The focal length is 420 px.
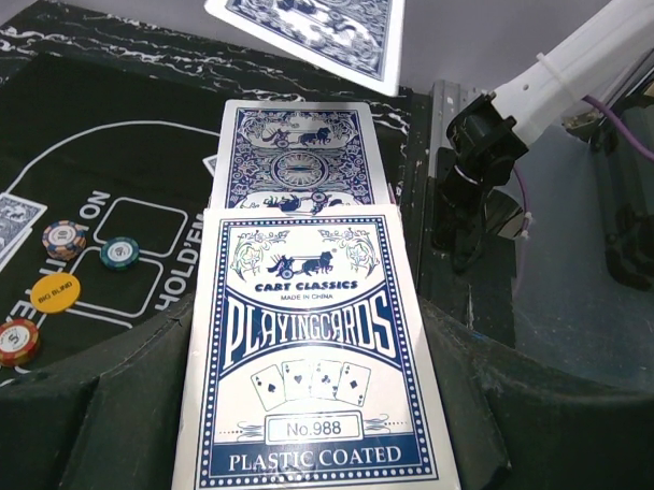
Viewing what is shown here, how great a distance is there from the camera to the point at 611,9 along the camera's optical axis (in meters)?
0.405

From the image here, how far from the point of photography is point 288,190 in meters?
0.149

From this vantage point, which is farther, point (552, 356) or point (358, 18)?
point (552, 356)

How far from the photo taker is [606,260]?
595 millimetres

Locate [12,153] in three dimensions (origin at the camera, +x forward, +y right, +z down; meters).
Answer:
(0.529, -0.409, -0.120)

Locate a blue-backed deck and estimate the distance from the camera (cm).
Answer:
[298, 160], 16.0 cm

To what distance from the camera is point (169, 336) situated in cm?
10.2

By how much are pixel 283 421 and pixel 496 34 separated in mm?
789

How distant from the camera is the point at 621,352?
0.512 meters

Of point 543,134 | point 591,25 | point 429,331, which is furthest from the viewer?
point 543,134

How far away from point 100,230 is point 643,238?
0.666 meters

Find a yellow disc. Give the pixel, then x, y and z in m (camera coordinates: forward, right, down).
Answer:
[55, 294], at (0.429, -0.285, 0.053)

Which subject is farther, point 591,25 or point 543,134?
point 543,134

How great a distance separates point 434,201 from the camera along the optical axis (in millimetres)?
607

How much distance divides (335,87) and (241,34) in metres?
0.209

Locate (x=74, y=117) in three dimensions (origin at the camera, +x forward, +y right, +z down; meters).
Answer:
(0.585, -0.360, -0.182)

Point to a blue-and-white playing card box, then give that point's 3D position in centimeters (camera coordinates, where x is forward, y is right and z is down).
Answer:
(313, 354), at (10.8, -0.3, 2.8)

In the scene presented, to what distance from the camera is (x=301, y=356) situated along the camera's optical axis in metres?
0.107

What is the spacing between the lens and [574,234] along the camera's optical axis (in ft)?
2.025

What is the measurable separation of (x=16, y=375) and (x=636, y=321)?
705 millimetres
